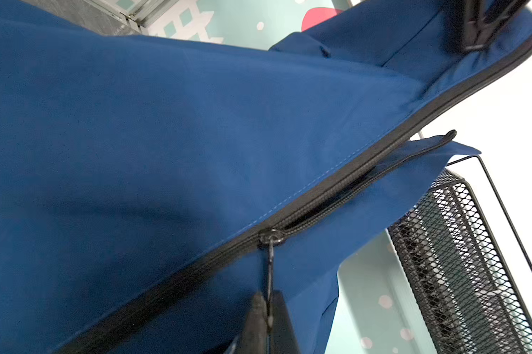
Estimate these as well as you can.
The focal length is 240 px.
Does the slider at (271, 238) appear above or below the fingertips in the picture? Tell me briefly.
The slider at (271, 238) appears above the fingertips in the picture.
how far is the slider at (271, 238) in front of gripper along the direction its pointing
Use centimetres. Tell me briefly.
Along the tool axis, the slider at (271, 238) sits beyond the tool tip by 2.0 cm.
